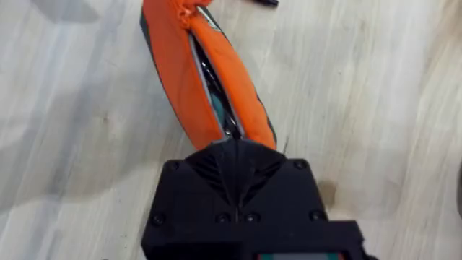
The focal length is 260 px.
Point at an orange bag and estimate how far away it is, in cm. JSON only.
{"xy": [204, 76], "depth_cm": 21.6}
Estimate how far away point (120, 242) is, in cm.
29.2
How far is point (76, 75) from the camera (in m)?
0.312
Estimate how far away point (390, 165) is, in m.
0.299
